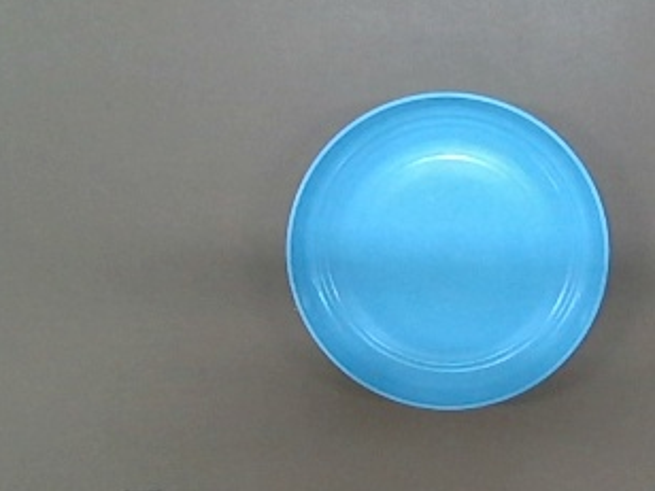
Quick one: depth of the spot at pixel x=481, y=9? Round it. 49 cm
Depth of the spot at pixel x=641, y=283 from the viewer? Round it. 51 cm
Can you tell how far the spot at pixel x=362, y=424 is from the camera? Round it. 55 cm
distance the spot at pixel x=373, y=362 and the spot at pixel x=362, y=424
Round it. 5 cm
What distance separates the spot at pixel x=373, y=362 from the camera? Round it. 53 cm
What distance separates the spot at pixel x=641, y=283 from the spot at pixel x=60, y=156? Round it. 38 cm
